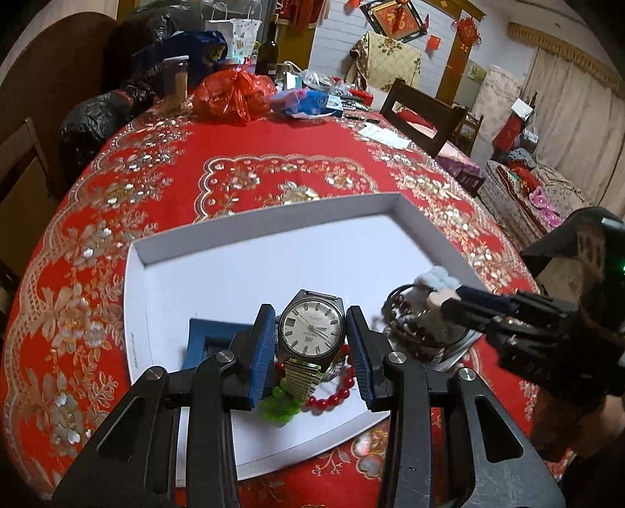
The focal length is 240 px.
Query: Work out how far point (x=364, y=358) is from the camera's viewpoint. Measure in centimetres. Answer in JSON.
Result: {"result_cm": 8.3}
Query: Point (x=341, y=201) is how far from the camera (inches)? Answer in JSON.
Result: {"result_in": 11.1}
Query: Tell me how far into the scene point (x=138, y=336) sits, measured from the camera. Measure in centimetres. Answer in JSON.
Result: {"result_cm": 14.6}
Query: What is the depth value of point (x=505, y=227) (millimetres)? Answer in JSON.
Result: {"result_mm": 1924}
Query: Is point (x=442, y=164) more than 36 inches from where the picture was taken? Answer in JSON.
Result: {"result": true}
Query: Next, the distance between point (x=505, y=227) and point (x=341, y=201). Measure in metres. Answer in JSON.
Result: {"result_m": 2.642}
